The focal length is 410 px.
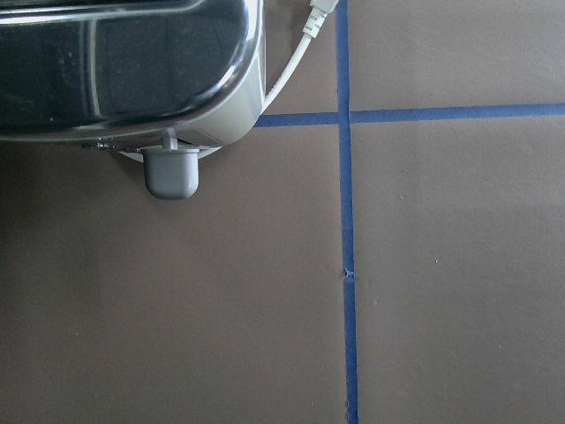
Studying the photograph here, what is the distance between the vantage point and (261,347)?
0.359 metres

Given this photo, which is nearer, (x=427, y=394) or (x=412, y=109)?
(x=412, y=109)

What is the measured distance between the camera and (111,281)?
13.77 inches

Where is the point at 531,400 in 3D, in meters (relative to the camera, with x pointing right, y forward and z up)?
(0.227, 0.371, -0.169)

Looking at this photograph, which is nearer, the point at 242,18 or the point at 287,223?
the point at 242,18

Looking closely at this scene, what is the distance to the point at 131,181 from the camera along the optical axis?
1.122 feet

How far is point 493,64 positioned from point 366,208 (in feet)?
0.518

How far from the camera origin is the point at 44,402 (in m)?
0.358

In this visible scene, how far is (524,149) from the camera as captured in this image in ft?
1.142

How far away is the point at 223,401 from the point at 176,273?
122 mm

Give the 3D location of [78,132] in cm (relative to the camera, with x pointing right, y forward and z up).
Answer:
(-8.1, 16.3, 3.3)

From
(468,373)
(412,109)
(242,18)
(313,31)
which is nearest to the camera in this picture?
(242,18)

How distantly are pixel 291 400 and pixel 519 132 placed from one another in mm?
304

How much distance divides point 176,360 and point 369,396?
0.571 ft

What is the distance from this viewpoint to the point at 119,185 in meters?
0.342

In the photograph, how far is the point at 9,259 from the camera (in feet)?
1.133

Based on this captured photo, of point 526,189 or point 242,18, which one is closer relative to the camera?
point 242,18

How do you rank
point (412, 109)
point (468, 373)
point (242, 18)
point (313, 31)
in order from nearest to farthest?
point (242, 18) → point (313, 31) → point (412, 109) → point (468, 373)

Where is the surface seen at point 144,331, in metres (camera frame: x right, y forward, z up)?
(-0.120, 0.355, -0.101)

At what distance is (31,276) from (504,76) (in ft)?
1.417

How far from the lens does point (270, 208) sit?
1.139 feet

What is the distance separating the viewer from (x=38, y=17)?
153mm

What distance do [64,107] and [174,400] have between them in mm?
289
